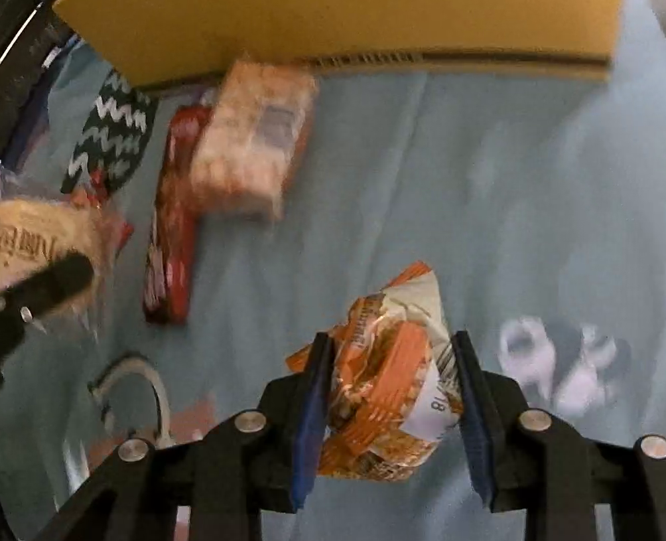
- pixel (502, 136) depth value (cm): 16
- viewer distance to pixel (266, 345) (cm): 18
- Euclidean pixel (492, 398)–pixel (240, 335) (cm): 13
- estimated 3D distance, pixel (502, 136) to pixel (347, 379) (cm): 13
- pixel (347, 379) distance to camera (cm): 10
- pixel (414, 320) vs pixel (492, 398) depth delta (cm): 3
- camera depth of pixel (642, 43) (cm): 14
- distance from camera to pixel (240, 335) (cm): 19
